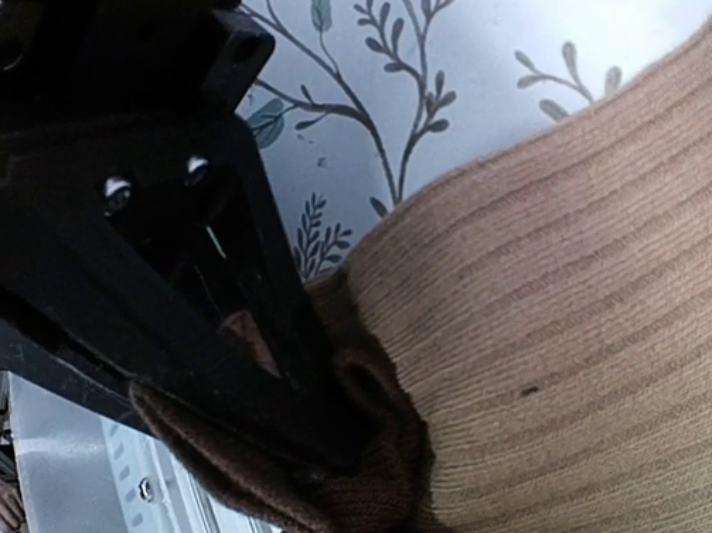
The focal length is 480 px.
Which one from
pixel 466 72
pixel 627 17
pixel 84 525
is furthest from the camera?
pixel 84 525

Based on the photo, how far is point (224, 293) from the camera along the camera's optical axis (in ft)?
0.351

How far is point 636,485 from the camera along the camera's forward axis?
2.24 inches

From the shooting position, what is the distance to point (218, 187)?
0.100 m

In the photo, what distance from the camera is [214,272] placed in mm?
108

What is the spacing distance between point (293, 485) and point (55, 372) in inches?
1.87

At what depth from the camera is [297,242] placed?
4.78 inches

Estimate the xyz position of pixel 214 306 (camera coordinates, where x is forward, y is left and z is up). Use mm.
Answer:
(108, 33, -9)

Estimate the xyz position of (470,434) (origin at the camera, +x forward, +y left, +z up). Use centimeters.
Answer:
(7.4, -1.9, -2.7)

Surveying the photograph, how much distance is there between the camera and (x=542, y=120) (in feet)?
0.262

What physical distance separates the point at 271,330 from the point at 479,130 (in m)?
0.057

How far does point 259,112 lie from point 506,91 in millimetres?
80

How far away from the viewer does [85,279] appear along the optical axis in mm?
61

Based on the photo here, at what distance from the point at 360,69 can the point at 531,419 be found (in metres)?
0.088

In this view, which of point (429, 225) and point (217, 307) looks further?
point (217, 307)

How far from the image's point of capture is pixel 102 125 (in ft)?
0.236

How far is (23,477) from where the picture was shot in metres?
0.430

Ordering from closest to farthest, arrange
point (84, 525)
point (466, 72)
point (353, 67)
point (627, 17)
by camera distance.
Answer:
point (627, 17)
point (466, 72)
point (353, 67)
point (84, 525)

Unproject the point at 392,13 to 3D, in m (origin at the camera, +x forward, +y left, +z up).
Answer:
(0.106, -0.009, 0.062)

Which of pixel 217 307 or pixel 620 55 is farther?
pixel 217 307

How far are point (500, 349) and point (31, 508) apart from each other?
0.560 meters

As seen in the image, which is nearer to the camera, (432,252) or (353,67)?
(432,252)
